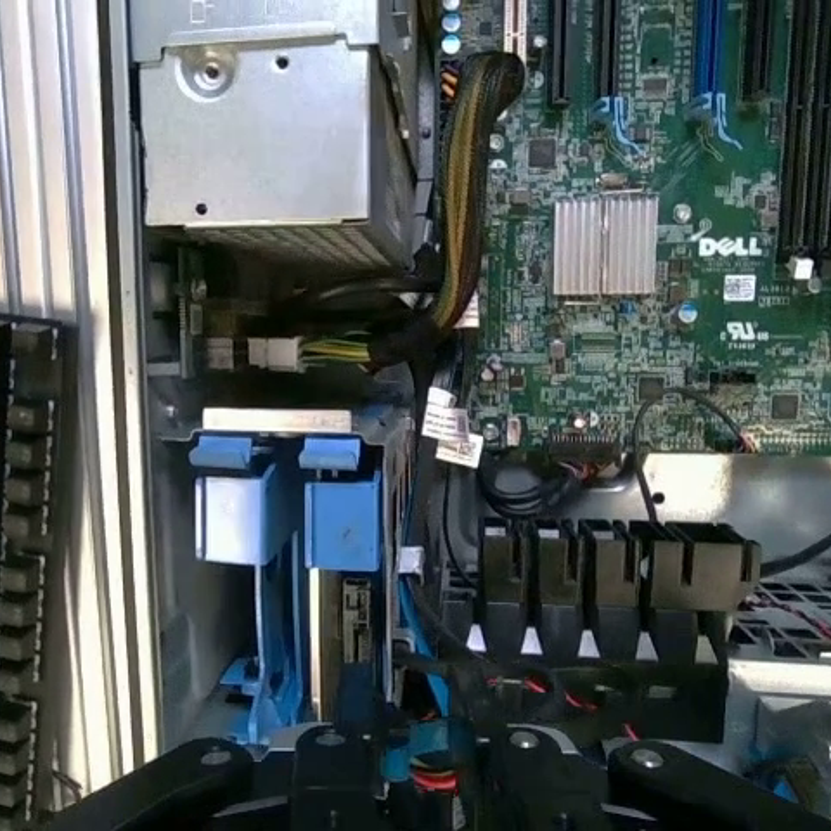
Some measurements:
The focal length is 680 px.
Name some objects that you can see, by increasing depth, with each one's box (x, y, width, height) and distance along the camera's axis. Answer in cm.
1. black cable bundle: [369, 52, 157, 315]; 22.7 cm
2. black RAM slot: [741, 0, 33, 100]; 27.7 cm
3. black RAM slot: [594, 0, 28, 99]; 28.3 cm
4. black RAM slot: [779, 2, 40, 258]; 28.5 cm
5. black RAM slot: [549, 0, 29, 107]; 29.0 cm
6. silver heatsink: [552, 194, 106, 104]; 29.6 cm

